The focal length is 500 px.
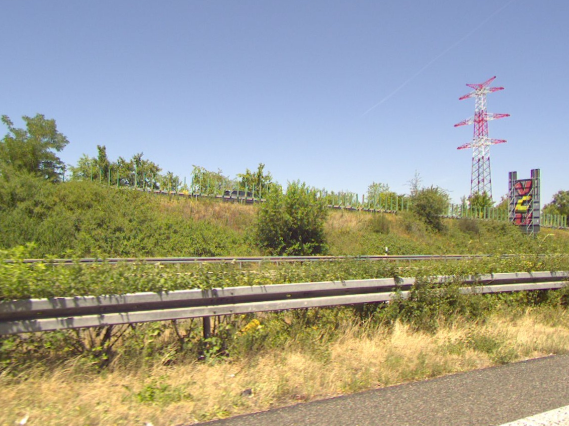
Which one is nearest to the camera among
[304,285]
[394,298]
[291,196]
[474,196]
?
[304,285]

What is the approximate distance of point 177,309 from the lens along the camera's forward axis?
528 centimetres

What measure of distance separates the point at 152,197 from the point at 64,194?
26.2 ft

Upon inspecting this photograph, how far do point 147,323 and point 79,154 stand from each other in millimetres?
41552

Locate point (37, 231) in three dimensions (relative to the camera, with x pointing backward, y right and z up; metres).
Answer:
(-24.89, -13.15, -0.96)

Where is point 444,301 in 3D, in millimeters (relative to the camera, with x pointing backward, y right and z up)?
(-8103, 2453, -1327)

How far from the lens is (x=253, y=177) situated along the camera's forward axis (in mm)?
51368

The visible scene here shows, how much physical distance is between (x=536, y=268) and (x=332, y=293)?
16.2 feet

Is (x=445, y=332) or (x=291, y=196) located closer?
(x=445, y=332)

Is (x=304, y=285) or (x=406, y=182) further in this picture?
(x=406, y=182)

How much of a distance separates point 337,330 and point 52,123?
3056 cm

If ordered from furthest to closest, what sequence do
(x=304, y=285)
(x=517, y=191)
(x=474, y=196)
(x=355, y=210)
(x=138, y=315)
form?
(x=474, y=196)
(x=517, y=191)
(x=355, y=210)
(x=304, y=285)
(x=138, y=315)

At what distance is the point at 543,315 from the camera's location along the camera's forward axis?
29.2ft

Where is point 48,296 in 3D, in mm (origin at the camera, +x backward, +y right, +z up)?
(-4405, -2229, -755)

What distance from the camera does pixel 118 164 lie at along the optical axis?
43850mm

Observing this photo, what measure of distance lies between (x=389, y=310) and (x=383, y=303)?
140 millimetres

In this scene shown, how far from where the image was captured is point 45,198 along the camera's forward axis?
88.6ft

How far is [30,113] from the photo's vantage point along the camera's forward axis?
30623 millimetres

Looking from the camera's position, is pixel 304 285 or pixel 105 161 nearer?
pixel 304 285

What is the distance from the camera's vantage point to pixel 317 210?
112ft

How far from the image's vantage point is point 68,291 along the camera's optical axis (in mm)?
4810

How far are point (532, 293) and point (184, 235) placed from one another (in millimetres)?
23777

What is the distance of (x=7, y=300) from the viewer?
417cm
